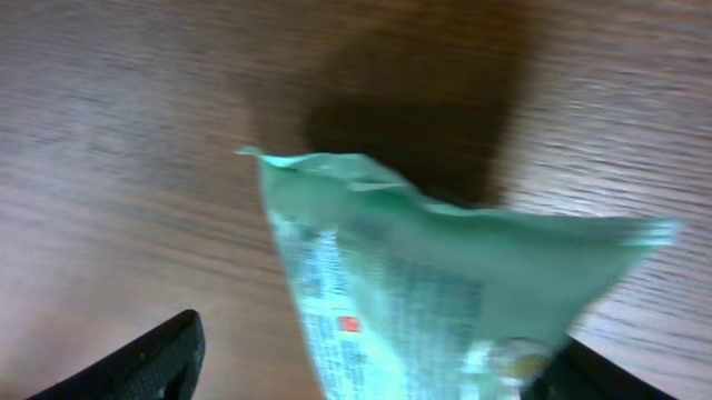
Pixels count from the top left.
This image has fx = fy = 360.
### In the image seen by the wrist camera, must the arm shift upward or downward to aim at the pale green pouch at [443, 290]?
up

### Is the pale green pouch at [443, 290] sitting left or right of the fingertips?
right

